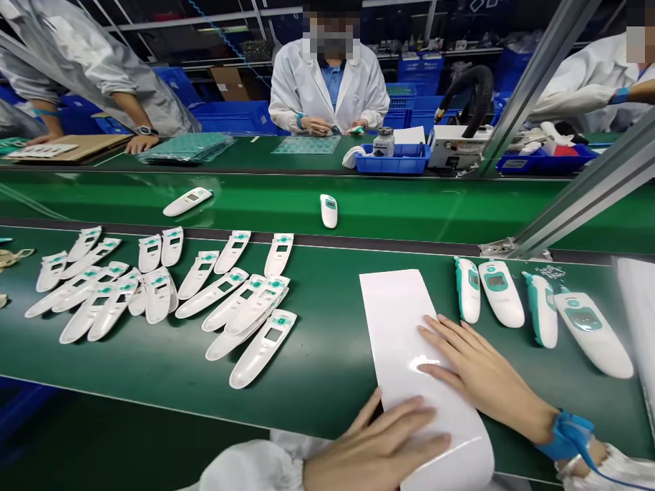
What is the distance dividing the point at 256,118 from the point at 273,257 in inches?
76.16

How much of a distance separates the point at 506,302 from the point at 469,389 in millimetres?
173

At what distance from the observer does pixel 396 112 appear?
1.426 metres

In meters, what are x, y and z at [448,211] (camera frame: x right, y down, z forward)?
(0.436, -0.165, 0.767)

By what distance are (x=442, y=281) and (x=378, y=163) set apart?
46.6cm

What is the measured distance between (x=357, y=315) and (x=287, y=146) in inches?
34.34

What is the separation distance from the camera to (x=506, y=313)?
1.027 ft

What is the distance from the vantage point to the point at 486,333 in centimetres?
31.3

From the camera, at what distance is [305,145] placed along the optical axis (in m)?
0.878

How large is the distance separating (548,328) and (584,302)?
8.5 centimetres

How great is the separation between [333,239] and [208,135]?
870 millimetres

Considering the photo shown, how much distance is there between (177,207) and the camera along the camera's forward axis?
0.644 metres

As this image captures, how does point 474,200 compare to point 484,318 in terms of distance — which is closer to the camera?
point 484,318

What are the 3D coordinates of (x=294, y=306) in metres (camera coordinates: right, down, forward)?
(-0.056, 0.143, 0.401)

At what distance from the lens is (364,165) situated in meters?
0.638

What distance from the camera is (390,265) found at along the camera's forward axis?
0.413 metres

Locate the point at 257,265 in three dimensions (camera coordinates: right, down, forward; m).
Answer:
(-0.137, 0.053, 0.464)

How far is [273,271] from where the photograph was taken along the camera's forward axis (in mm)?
443

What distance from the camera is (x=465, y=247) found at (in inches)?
16.55
